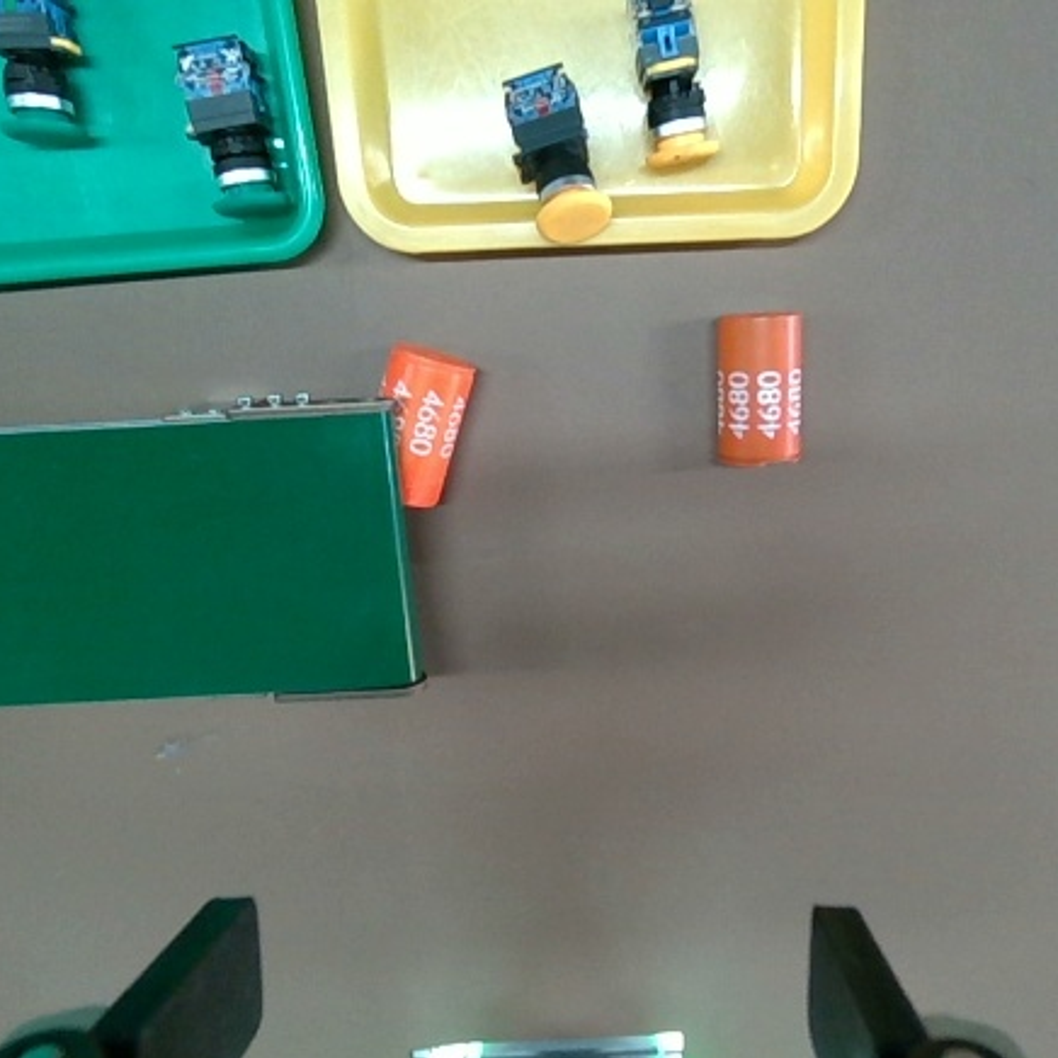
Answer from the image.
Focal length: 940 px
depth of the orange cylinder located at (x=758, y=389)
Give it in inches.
19.6 inches.
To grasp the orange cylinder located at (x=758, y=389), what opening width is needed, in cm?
Around 4.5 centimeters across.
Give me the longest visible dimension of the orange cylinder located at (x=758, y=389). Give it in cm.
Roughly 7.8 centimeters.
